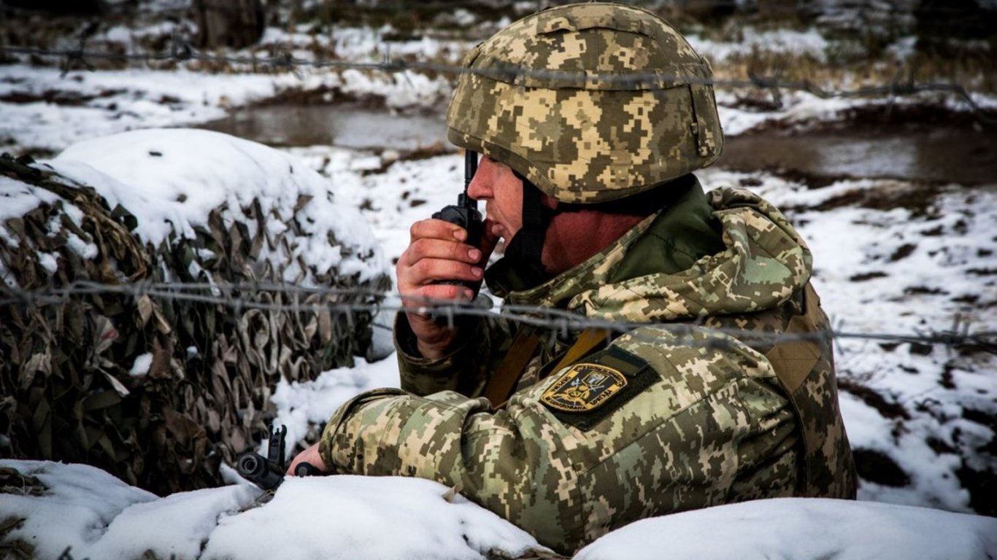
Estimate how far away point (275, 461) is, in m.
2.047
